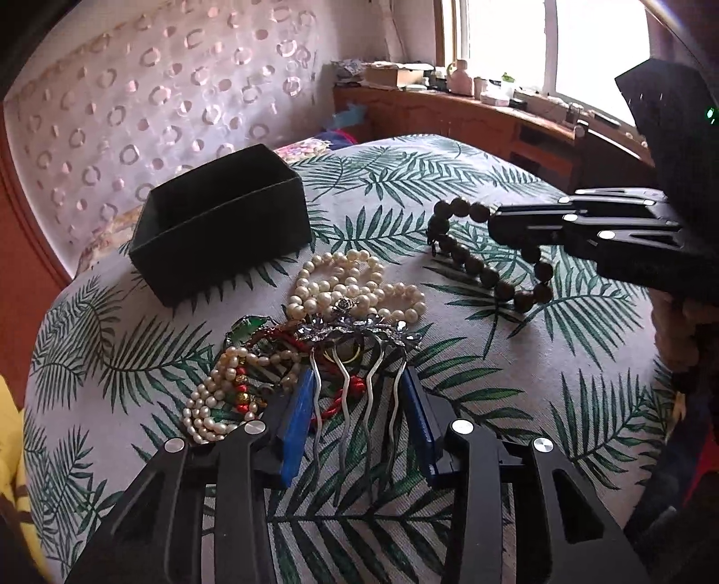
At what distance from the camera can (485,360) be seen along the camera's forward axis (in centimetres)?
13.6

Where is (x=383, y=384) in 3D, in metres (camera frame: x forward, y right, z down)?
(0.132, 0.012, 0.038)

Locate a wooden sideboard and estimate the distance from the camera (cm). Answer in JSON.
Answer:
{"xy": [472, 117], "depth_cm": 103.6}

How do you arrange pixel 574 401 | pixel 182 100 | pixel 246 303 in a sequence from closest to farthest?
pixel 574 401 → pixel 246 303 → pixel 182 100

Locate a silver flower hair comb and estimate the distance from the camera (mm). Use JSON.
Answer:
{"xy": [359, 349], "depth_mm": 144}

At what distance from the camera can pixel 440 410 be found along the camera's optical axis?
0.276ft

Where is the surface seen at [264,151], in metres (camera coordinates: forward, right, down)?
(0.227, -0.091, -0.150)

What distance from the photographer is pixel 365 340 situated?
5.82 inches

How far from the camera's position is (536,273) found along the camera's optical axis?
14.2 cm

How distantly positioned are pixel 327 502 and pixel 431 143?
0.445 meters

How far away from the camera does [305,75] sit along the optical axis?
1.492 meters

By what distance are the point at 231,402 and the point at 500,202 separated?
28.5 centimetres

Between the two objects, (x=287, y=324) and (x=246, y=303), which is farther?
(x=246, y=303)

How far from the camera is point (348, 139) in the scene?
1.214 metres

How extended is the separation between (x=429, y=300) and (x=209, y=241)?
0.476ft

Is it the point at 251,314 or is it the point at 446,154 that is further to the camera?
the point at 446,154

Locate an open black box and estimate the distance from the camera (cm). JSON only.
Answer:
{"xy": [219, 224], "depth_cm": 15.4}

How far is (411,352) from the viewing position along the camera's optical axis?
0.142 meters

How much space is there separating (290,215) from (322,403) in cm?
12.4

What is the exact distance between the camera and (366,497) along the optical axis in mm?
97
